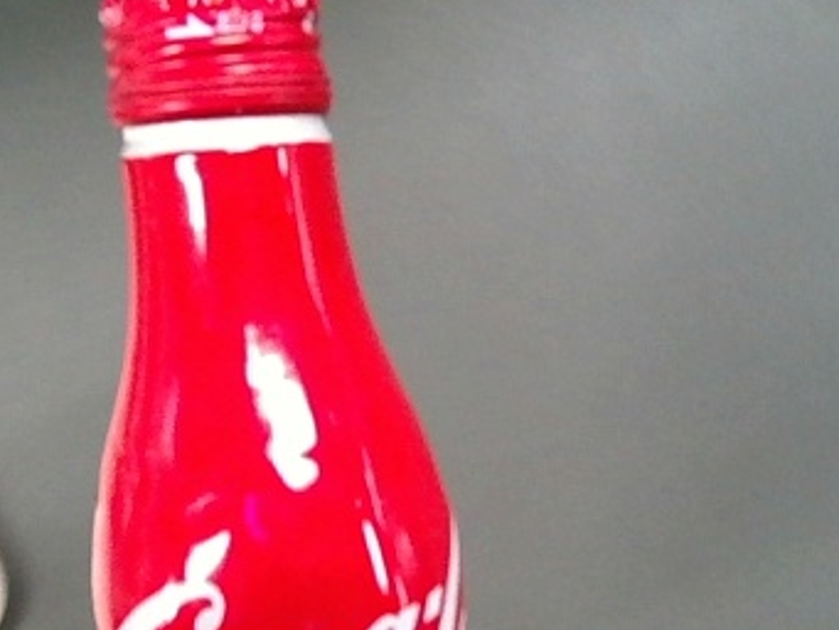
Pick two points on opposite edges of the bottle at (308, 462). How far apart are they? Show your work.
Real size ≈ 4.0 cm
Edge pixels: (101, 476), (430, 454)
Size in pixels = √((430 − 101)² + (476 − 454)²) = 330 px
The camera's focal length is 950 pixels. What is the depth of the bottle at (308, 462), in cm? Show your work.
Distance from the camera = focal length × real size ÷ size in pixels = 950 × 4.0 ÷ 330 = 11.5 cm
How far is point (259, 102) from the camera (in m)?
0.105
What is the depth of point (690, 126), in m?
0.405
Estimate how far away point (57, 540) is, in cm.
41.0
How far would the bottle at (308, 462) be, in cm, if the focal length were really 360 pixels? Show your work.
Distance from the camera = focal length × real size ÷ size in pixels = 360 × 4.0 ÷ 330 = 4.4 cm
